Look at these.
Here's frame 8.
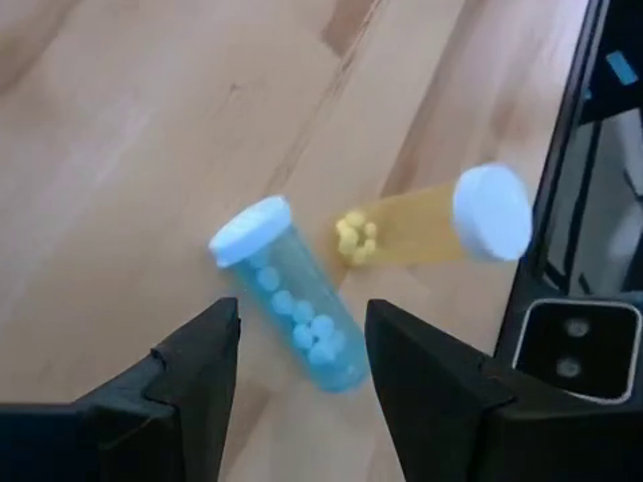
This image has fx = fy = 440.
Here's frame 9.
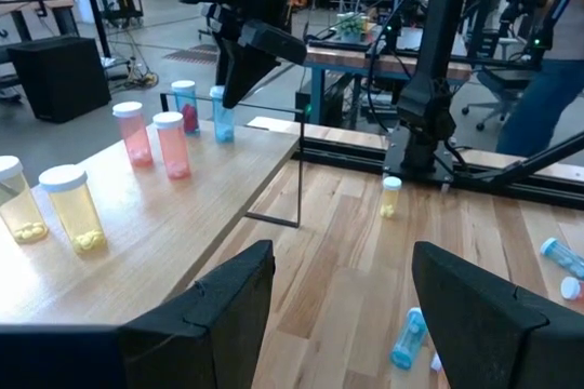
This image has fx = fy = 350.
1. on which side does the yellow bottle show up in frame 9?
Left
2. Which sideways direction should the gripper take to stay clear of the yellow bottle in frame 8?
Left
